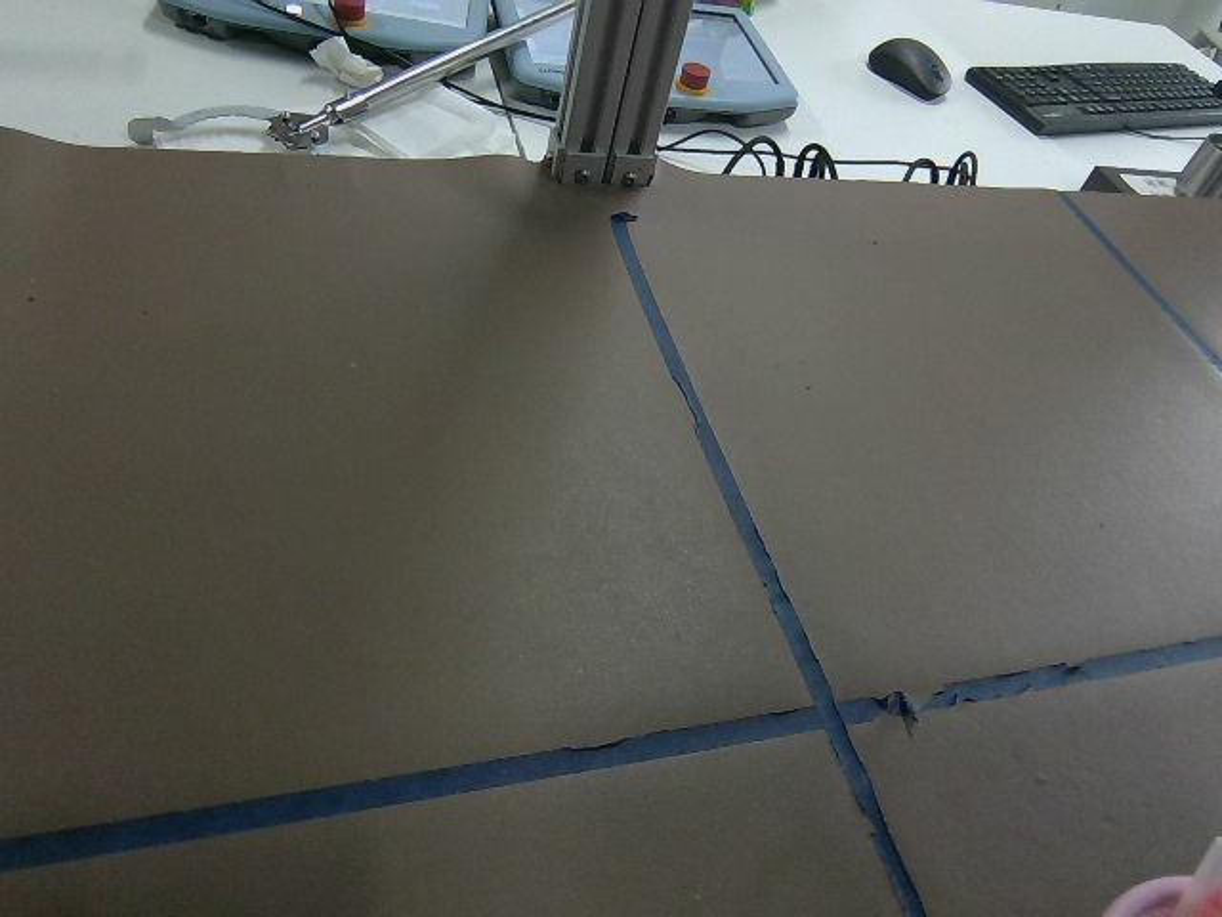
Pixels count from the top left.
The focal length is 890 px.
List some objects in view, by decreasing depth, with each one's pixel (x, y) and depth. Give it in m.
1. black keyboard: [1079, 98]; 1.100 m
2. black computer mouse: [907, 63]; 1.046 m
3. crumpled white tissue: [335, 56]; 0.786 m
4. blue tape: [1116, 665]; 0.411 m
5. blue tape: [346, 799]; 0.303 m

